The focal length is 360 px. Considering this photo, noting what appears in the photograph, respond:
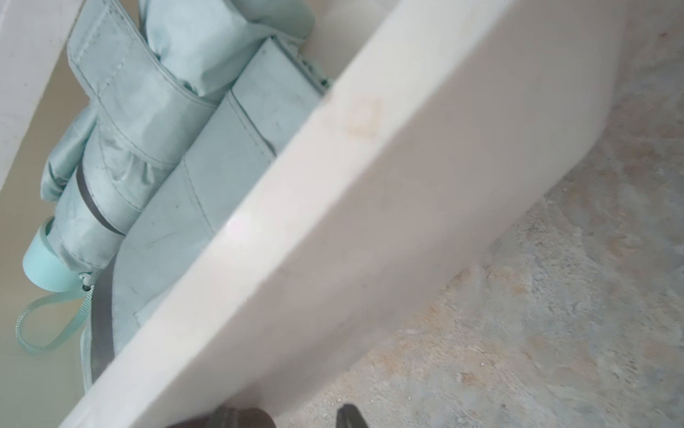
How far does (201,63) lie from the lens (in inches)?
3.65

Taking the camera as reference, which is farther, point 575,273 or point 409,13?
point 575,273

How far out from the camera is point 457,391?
0.805 ft

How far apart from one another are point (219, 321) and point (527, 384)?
0.715 feet

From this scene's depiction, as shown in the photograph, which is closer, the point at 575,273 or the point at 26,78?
the point at 26,78

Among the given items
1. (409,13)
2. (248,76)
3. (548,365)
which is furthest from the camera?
(548,365)

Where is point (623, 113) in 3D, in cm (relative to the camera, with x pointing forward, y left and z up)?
(23.3, -15.5, 5.3)

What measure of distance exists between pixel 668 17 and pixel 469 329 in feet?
0.648

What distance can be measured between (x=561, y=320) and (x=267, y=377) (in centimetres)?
19.3

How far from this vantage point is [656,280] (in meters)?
0.210

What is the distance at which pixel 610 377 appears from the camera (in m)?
0.211

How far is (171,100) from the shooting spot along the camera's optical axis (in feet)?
0.328

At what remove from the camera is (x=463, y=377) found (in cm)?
24.6

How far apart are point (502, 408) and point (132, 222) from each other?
225mm

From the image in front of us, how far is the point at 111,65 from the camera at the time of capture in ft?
0.341

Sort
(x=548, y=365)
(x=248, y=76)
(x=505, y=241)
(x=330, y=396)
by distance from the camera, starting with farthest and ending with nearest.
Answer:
(x=330, y=396), (x=505, y=241), (x=548, y=365), (x=248, y=76)

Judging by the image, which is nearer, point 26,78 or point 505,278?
point 26,78

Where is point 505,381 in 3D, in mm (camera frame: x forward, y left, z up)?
(234, -93, -92)

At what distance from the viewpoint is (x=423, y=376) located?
0.845ft

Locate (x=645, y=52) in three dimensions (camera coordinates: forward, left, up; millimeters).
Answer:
(234, -167, 85)

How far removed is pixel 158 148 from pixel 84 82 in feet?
0.113

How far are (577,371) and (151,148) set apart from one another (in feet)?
0.772

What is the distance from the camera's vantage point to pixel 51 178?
12.6 centimetres
